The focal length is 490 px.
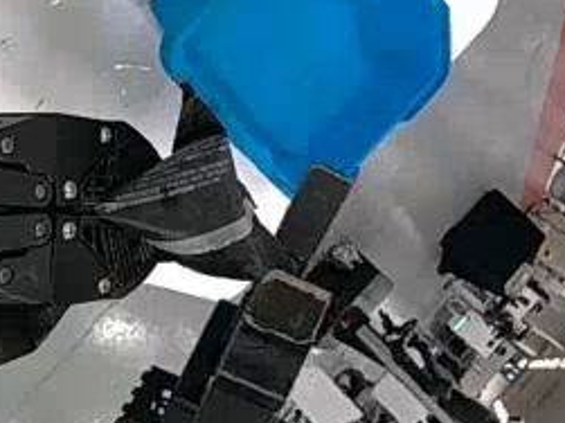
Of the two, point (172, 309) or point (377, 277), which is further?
point (377, 277)

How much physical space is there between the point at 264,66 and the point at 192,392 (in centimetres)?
30.1

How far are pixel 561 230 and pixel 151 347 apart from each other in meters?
6.17

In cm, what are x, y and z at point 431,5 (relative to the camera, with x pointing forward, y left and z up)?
(45.1, -14.1, 19.6)

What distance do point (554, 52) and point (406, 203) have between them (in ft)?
5.45

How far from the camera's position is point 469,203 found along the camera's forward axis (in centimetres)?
457.5

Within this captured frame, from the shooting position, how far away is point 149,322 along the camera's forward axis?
214.5 cm

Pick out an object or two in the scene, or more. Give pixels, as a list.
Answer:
- black packet (201,205)

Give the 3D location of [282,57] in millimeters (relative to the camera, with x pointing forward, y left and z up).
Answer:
(458, -1, 145)

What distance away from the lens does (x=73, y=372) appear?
1991 millimetres

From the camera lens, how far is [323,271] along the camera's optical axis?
9.340ft

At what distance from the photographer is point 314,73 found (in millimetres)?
507

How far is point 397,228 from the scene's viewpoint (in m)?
3.64

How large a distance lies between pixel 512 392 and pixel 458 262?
14.167 ft

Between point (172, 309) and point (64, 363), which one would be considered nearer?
point (64, 363)

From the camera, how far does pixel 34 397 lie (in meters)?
1.93

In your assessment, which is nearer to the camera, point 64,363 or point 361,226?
point 64,363

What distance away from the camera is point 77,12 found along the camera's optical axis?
12.43 inches
